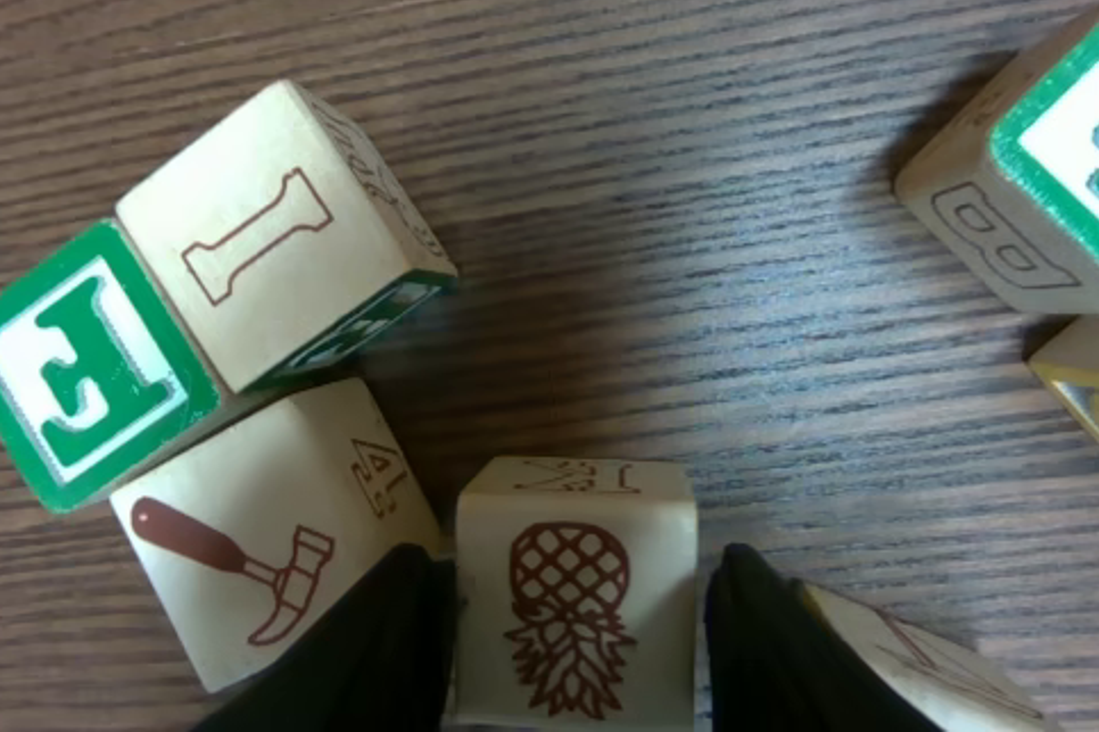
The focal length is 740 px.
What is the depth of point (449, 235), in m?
0.123
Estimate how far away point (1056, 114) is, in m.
0.084
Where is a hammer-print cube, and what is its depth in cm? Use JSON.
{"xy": [278, 508], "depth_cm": 9.6}
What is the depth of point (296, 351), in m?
0.095
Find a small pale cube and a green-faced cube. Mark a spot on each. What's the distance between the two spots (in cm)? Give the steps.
Small pale cube: pixel (576, 526), depth ≈ 8.6 cm
Green-faced cube: pixel (96, 387), depth ≈ 9.7 cm
Difference in the image plane ≈ 6.5 cm
Depth difference = 9.7 - 8.6 = 1.1 cm
Total distance = √(difference in the image plane² + depth difference²) = √(6.5² + 1.1²) = 6.6 cm
